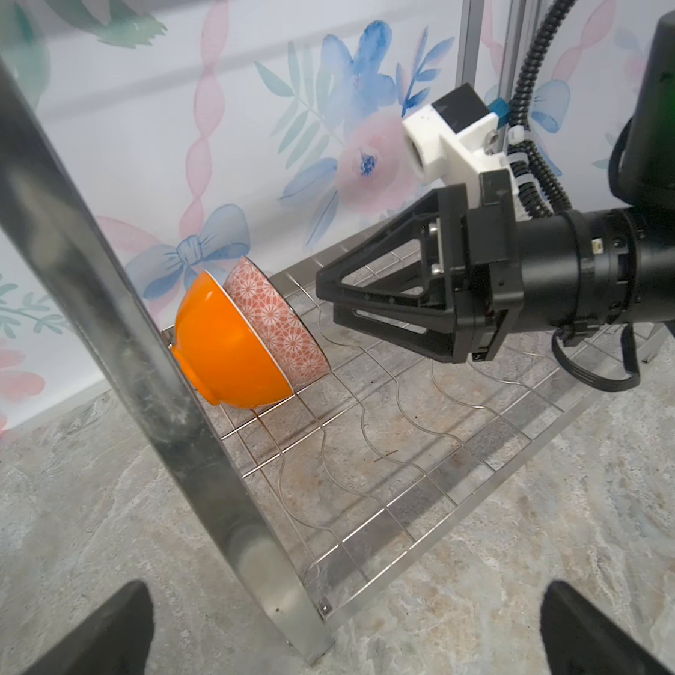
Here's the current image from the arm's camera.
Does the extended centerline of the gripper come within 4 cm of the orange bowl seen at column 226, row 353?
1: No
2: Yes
1

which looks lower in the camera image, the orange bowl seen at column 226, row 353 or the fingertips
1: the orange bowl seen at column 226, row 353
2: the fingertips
2

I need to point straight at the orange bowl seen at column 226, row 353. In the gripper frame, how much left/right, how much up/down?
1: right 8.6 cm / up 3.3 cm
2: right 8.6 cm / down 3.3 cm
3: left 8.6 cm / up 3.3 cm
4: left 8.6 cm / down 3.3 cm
4

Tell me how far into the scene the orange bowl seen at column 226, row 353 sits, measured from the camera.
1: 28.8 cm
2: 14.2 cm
1

